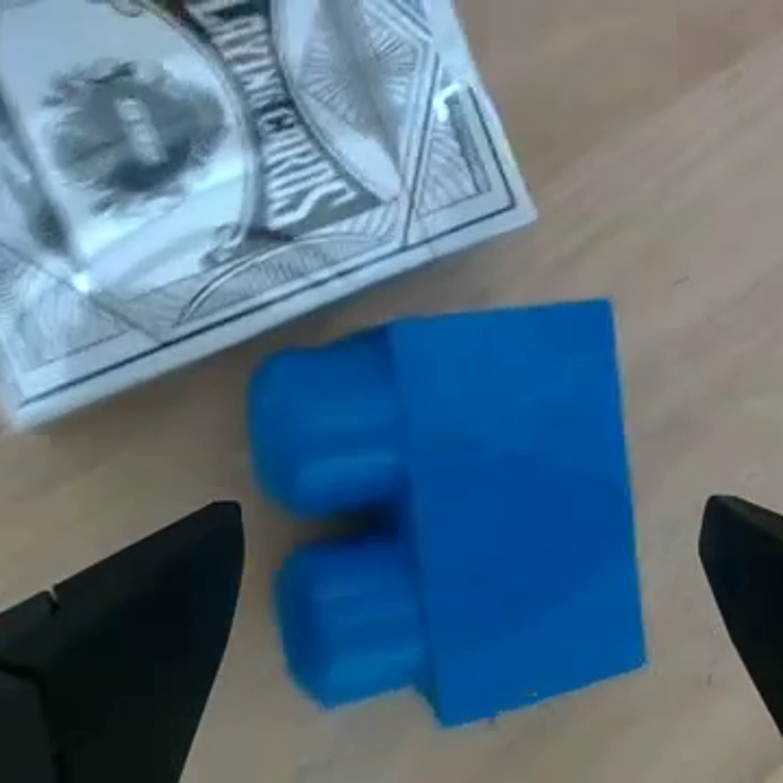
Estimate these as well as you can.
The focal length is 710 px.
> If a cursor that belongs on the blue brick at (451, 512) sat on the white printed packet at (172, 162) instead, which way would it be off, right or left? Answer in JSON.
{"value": "left"}
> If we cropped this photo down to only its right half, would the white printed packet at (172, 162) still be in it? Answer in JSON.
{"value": "no"}
